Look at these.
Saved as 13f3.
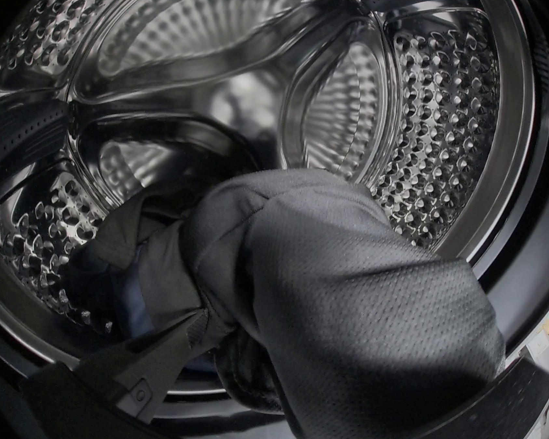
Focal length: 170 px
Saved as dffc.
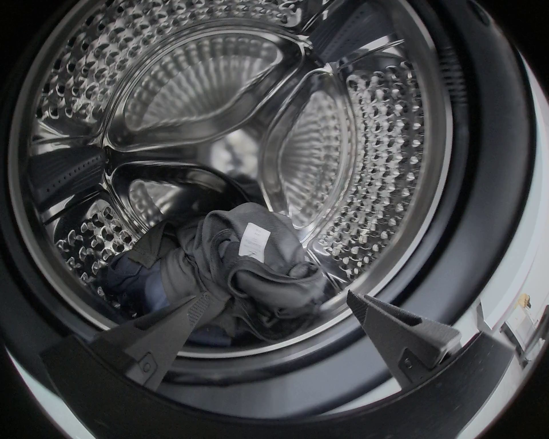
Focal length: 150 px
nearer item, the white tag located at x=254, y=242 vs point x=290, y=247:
white tag located at x=254, y=242
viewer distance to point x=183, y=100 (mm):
168
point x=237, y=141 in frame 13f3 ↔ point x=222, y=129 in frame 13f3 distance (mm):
23
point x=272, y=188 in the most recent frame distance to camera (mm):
267
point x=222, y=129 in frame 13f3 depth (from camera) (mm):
181
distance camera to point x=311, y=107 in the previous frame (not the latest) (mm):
198
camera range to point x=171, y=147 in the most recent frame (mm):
192
